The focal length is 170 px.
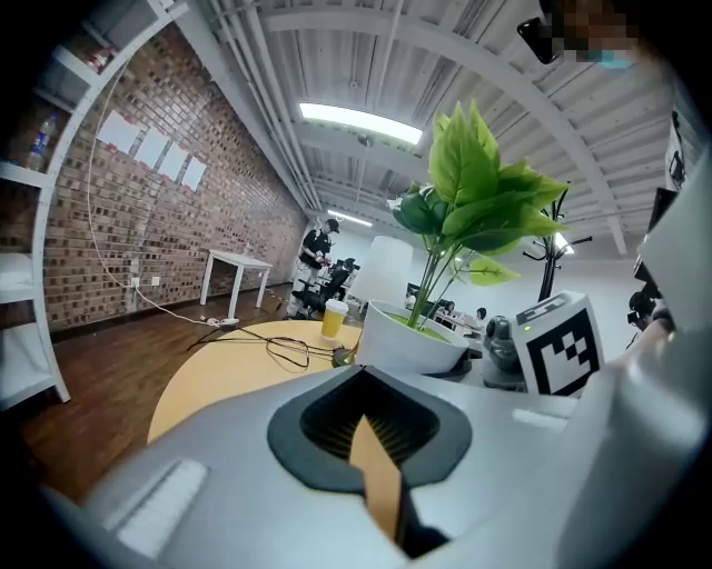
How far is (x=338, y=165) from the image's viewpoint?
2.84 m

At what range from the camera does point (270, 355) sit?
386mm

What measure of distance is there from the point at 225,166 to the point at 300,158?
1.18 meters

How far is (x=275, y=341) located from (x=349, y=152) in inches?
98.74

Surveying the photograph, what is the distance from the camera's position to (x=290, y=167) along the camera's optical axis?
8.205 ft

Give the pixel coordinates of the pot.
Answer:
(411, 339)

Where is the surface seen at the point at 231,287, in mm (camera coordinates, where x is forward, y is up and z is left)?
(2389, -62, 2086)

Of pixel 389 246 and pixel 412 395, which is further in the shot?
pixel 389 246

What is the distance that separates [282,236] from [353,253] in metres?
2.12

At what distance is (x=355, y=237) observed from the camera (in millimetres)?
4961

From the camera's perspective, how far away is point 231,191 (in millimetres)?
1725

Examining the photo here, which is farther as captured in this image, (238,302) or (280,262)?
(280,262)

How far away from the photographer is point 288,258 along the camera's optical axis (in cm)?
449.5

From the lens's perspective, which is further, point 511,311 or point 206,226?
point 511,311

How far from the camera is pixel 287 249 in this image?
4.23 m

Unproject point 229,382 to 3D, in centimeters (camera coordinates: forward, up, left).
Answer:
(24.5, -18.7, 24.4)

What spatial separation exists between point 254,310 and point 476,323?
13.820 feet

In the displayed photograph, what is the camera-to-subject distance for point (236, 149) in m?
1.45
